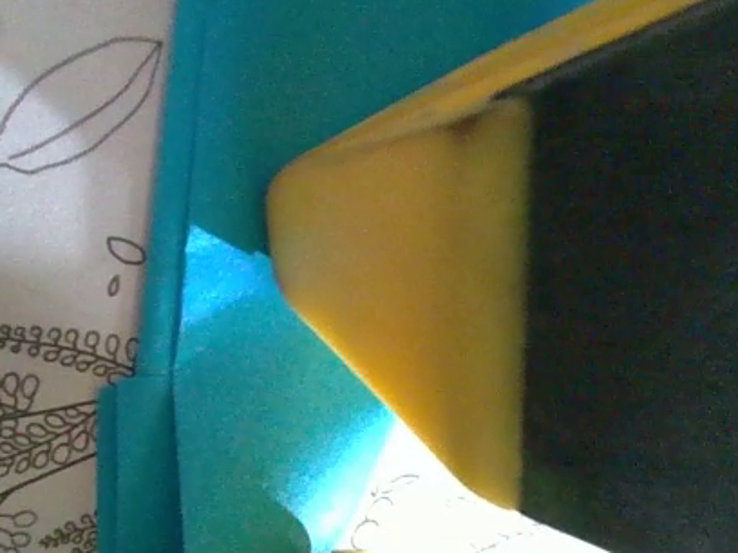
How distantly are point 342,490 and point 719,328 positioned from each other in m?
0.060

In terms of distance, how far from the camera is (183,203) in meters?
0.078

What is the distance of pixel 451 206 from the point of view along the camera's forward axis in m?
0.055

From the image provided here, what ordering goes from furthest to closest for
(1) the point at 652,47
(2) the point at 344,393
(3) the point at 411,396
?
(2) the point at 344,393, (3) the point at 411,396, (1) the point at 652,47

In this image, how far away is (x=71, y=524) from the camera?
7.5cm

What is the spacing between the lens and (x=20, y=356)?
2.73 inches

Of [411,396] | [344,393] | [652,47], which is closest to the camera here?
[652,47]

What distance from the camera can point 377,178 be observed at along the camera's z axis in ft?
0.202

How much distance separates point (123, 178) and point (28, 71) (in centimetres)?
1.3

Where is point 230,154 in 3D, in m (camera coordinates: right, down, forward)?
(-0.016, -0.014, 0.080)

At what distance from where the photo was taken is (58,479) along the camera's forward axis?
0.073 m

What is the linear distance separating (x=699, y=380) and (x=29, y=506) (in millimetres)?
66

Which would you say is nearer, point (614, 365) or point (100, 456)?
point (614, 365)

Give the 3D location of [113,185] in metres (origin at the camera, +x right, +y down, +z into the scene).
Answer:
(-0.027, -0.010, 0.073)

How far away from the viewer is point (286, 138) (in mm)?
84

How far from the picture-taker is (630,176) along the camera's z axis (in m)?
0.049

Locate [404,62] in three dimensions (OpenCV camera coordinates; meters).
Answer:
(0.004, -0.027, 0.093)

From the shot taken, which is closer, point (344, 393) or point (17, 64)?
point (17, 64)

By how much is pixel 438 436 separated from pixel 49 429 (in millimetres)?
41

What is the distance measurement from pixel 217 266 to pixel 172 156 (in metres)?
0.013

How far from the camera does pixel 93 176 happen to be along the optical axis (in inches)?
2.83

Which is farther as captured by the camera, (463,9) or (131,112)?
(463,9)
